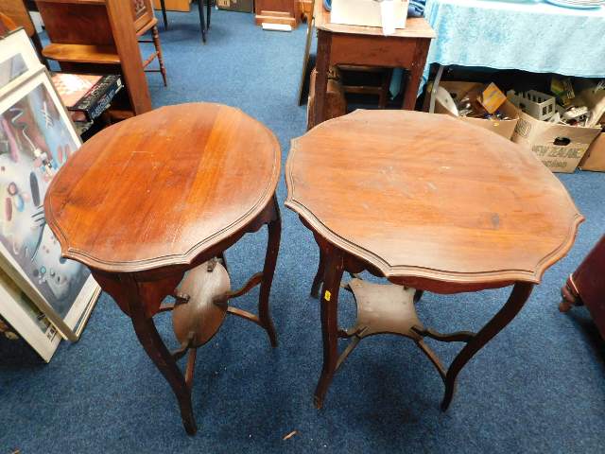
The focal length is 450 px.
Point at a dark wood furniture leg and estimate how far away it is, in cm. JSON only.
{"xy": [329, 320], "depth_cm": 123.8}
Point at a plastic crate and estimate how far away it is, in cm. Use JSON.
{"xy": [533, 103], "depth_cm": 242.1}
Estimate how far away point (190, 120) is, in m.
1.346
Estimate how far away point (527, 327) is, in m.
1.744
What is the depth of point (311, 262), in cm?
197.0
